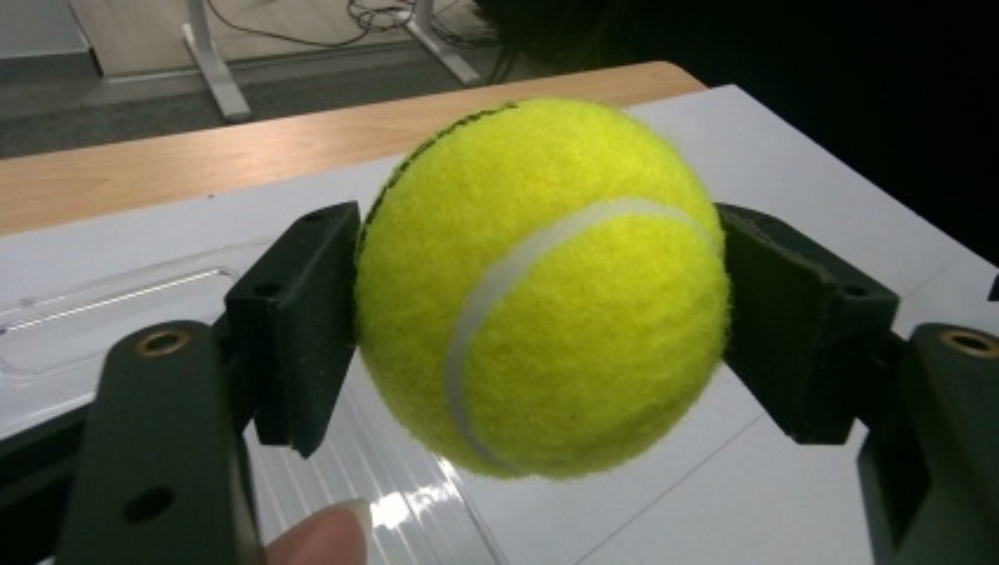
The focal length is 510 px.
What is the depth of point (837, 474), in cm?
30.1
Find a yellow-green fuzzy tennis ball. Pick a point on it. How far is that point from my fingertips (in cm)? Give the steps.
Where the fingertips would meet: pixel (522, 260), depth ~ 10.8 cm
Yellow-green fuzzy tennis ball: pixel (543, 288), depth ~ 7.3 cm
Ahead = object depth - fingertip depth = 7.3 - 10.8 = -3.5 cm
Right of the fingertips ~ 0.2 cm
Down from the fingertips ~ 0.5 cm
Total distance = sqrt(ahead**2 + right**2 + down**2) = sqrt((-3.5)**2 + 0.2**2 + 0.5**2) = 3.5 cm
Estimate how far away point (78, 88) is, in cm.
134.1
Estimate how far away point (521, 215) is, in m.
0.075
